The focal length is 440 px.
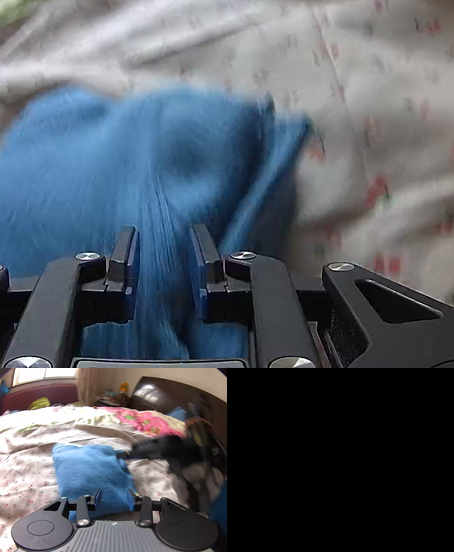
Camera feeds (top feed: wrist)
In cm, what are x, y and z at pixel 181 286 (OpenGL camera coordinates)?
(-1.5, -3.6, -15.5)

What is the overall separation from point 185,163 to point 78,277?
0.125 meters

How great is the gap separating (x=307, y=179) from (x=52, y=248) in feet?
0.417

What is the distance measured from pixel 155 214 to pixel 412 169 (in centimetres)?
12.2

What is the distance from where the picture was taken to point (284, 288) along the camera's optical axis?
3.37 inches

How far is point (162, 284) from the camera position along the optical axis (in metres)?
0.153

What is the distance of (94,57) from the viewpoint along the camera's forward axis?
37.2 centimetres

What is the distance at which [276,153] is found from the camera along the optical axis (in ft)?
0.679

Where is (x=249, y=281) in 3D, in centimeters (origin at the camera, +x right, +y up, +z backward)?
(0.5, -2.1, -9.4)

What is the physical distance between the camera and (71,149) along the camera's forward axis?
24.3 cm

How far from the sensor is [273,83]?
27.4 centimetres

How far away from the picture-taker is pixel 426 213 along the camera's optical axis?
189 millimetres

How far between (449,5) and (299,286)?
0.262 meters

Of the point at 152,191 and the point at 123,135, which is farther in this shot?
the point at 123,135

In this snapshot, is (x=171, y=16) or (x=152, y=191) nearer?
(x=152, y=191)

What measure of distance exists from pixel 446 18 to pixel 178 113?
0.191 meters

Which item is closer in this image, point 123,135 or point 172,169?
point 172,169

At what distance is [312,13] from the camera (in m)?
0.305

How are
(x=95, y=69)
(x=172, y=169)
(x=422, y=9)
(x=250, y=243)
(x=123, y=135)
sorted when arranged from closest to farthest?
(x=250, y=243), (x=172, y=169), (x=123, y=135), (x=422, y=9), (x=95, y=69)

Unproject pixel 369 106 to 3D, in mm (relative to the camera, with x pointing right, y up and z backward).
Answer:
(77, 39, -231)

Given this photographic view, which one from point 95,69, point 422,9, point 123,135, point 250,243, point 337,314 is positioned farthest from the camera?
point 95,69

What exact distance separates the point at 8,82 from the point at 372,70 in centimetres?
31.8

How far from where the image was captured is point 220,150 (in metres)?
0.205
